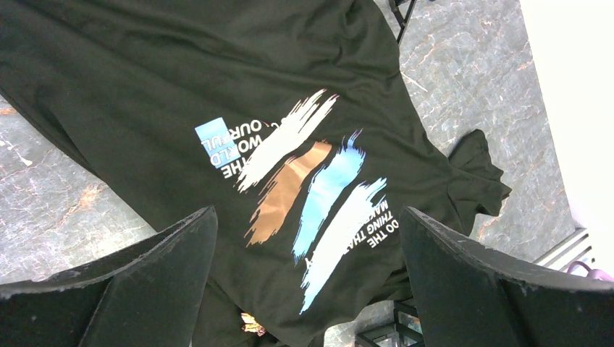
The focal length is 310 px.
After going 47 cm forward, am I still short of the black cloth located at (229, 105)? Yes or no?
no

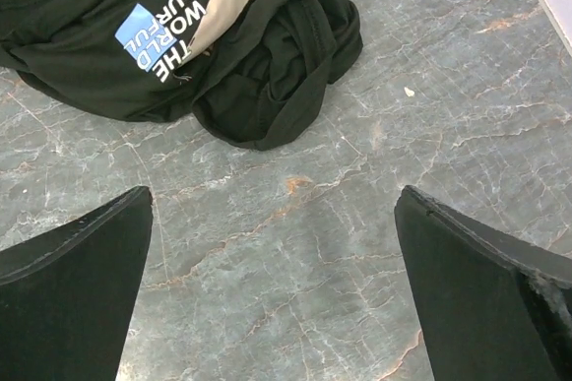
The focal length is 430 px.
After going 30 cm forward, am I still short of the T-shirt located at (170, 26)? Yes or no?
no

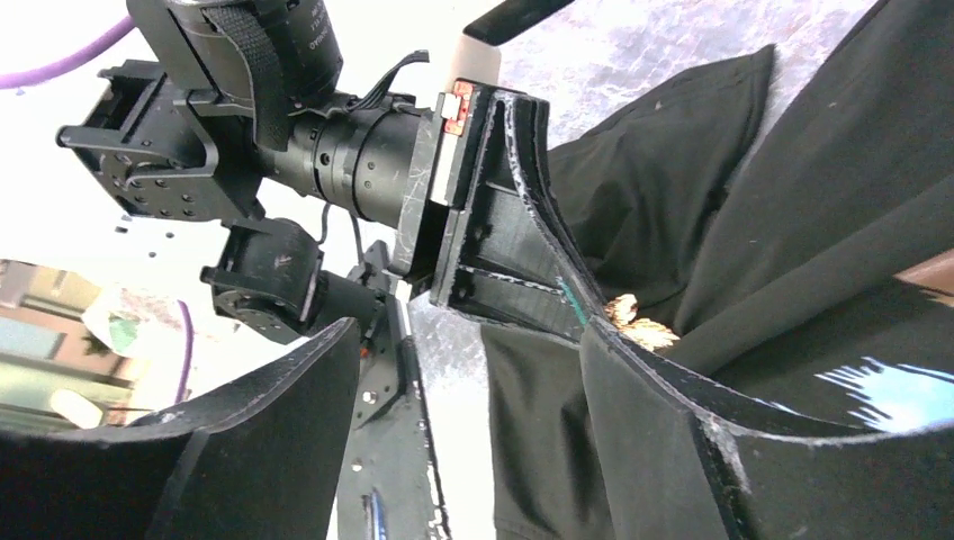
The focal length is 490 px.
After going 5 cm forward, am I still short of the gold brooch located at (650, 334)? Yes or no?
no

